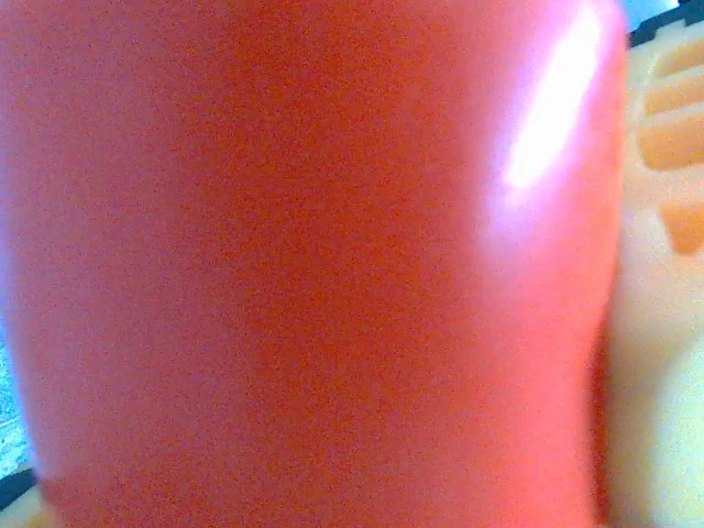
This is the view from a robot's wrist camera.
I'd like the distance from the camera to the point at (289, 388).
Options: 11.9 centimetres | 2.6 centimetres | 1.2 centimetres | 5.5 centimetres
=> 5.5 centimetres
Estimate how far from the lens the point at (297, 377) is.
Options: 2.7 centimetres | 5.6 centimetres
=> 5.6 centimetres
